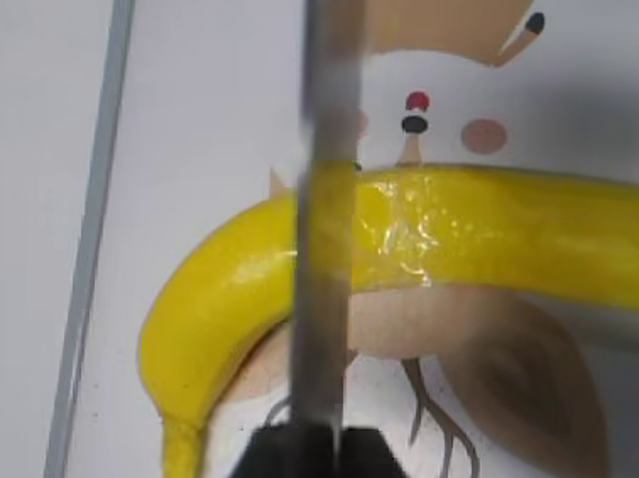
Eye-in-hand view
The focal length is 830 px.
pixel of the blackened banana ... can't see any blackened banana
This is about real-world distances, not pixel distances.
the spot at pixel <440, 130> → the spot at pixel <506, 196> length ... 3.7 cm
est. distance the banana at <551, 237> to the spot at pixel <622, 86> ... 5.3 cm
